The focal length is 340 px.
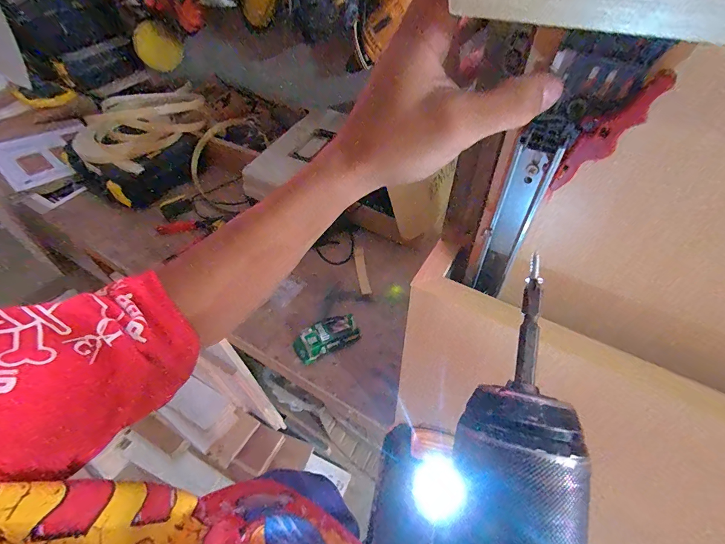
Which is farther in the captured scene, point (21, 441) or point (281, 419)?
point (281, 419)

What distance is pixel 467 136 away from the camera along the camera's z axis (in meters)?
0.17

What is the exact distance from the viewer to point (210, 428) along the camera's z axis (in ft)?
3.77

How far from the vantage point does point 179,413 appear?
3.604ft

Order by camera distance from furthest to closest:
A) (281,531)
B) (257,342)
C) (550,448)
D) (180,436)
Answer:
(180,436)
(257,342)
(281,531)
(550,448)

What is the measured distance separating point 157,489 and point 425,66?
0.40 metres

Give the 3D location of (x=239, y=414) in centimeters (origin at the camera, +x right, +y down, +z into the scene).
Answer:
(-42.1, 48.7, 118.0)

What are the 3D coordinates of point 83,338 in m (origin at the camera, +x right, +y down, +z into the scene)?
(-0.189, 0.045, 0.233)

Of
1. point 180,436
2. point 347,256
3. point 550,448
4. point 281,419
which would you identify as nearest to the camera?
point 550,448

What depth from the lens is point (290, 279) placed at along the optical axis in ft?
2.46

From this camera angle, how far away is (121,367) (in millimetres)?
243

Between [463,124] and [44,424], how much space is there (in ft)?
0.97

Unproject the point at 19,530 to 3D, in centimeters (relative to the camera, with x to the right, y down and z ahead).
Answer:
(-19.6, 14.8, 19.7)

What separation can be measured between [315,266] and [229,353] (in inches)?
21.65

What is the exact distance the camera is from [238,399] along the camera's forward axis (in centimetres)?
118.1

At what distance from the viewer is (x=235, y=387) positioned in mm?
1169

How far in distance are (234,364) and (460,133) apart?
113.9cm

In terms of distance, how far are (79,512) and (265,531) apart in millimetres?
246

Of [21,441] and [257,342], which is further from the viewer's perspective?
[257,342]

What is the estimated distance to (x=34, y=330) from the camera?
223 mm

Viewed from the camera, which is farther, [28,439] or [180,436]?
[180,436]

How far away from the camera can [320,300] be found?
755mm
